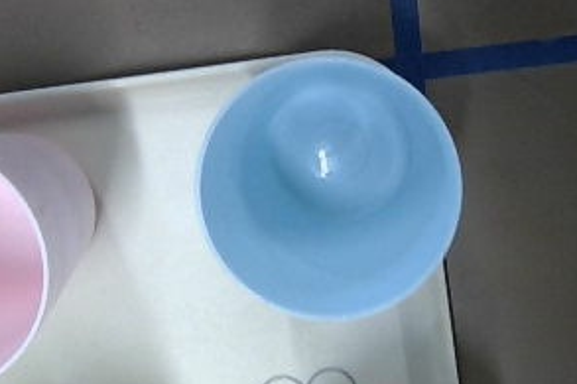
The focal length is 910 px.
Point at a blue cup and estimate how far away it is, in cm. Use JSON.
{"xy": [327, 166], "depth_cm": 34.3}
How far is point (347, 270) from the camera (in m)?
0.296
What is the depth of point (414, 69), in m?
0.342
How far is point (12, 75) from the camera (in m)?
0.339
